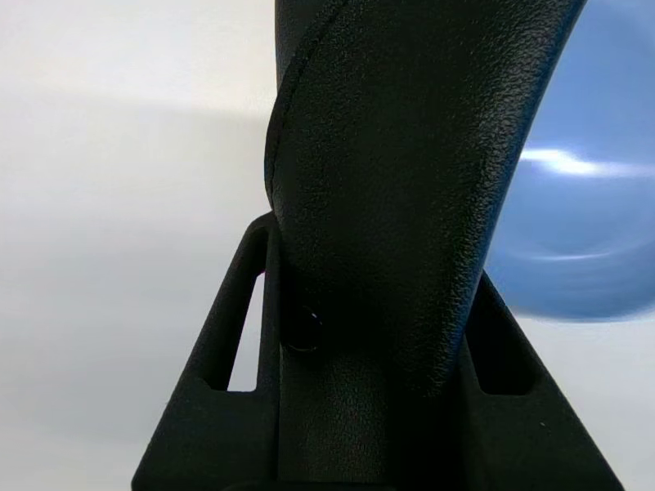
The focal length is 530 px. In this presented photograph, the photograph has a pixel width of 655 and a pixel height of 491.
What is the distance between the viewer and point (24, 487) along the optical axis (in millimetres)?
293

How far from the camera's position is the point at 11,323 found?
29.1 centimetres

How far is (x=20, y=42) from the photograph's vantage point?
0.954ft

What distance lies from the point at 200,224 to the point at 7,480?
0.609ft

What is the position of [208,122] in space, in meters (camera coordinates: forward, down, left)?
(0.303, -0.072, 0.069)

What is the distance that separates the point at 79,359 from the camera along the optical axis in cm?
29.6

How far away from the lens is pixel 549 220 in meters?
0.32

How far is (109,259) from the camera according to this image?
0.30 metres

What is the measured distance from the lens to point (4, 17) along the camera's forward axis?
0.950ft

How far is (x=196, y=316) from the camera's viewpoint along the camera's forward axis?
30.4 centimetres

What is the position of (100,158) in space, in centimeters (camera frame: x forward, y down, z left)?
(29.7, -5.0, 13.1)

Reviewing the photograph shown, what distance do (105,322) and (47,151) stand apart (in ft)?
0.34

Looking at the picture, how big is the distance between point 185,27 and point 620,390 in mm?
341

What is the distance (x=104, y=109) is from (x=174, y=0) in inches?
2.97

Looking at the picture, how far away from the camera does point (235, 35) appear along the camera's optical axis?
0.999ft

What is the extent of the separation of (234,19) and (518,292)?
0.762 ft

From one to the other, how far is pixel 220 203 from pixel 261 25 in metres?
0.11

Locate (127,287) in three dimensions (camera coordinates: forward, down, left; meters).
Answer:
(0.299, 0.025, 0.116)
